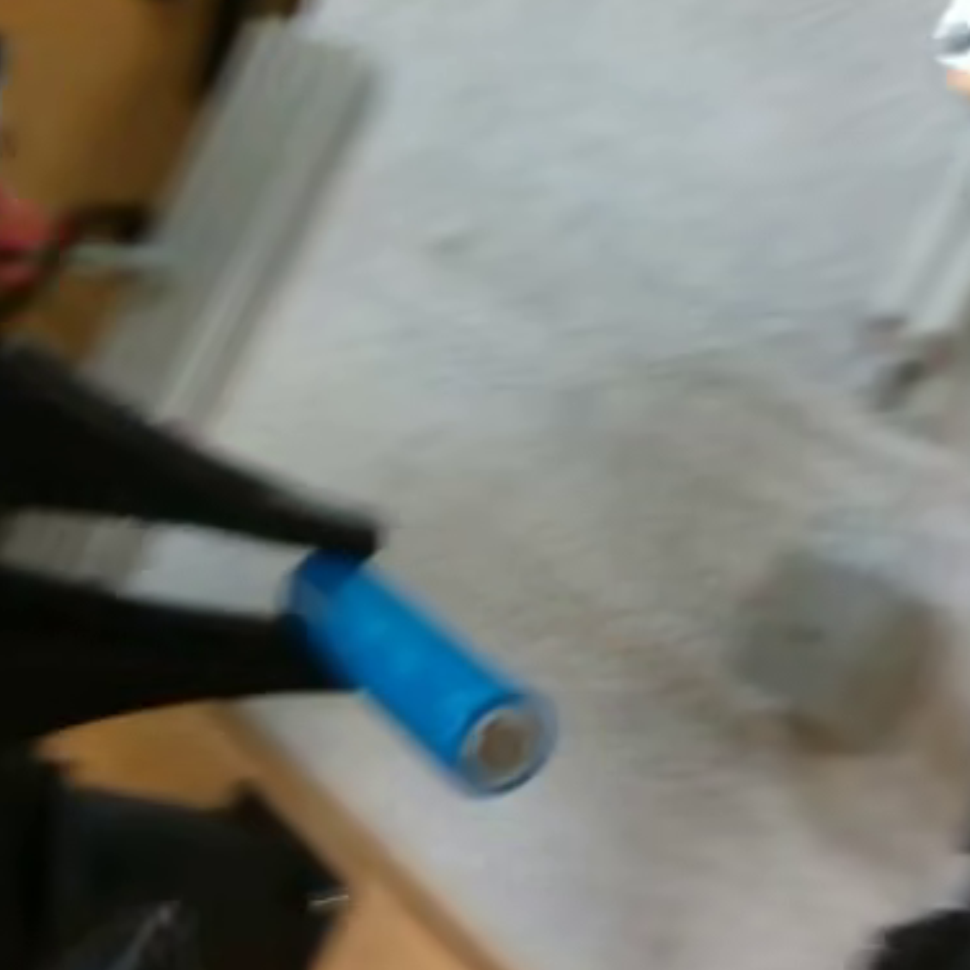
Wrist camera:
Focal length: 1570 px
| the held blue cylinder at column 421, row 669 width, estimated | 1.5cm |
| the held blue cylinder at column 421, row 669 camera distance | 23.9cm |
